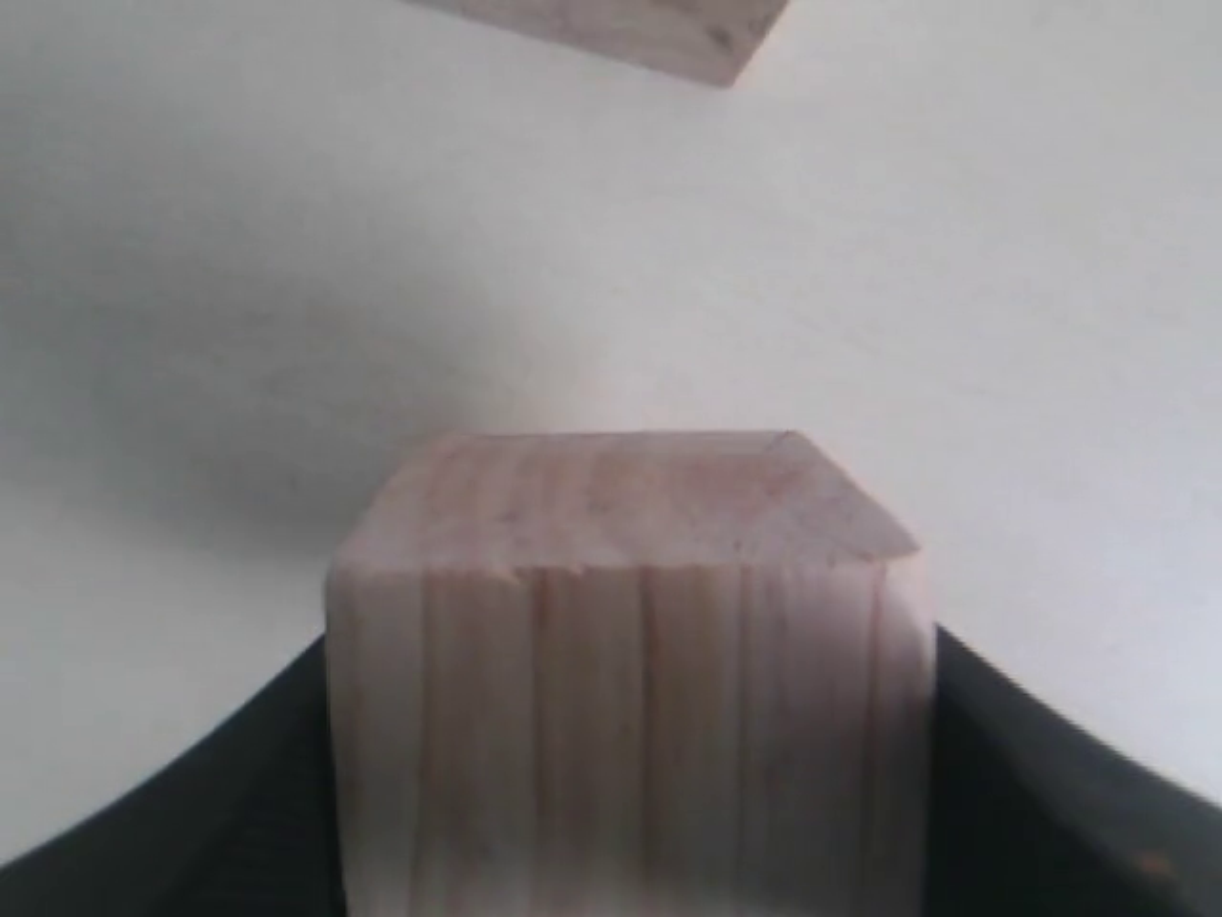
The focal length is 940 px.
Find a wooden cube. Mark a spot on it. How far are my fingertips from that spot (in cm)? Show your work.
Where the fingertips would meet: pixel (620, 687), depth ≈ 12.0 cm
Wooden cube: pixel (631, 663), depth ≈ 8.8 cm
Ahead = object depth - fingertip depth = 8.8 - 12.0 = -3.2 cm
Right of the fingertips ≈ 0.1 cm
Down from the fingertips ≈ -1.1 cm
Straight-line distance = sqrt(ahead^2 + right^2 + down^2) = sqrt((-3.2)^2 + 0.1^2 + (-1.1)^2) = 3.4 cm
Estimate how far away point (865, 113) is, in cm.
18.0
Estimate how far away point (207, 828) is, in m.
0.073
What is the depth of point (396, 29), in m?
0.175
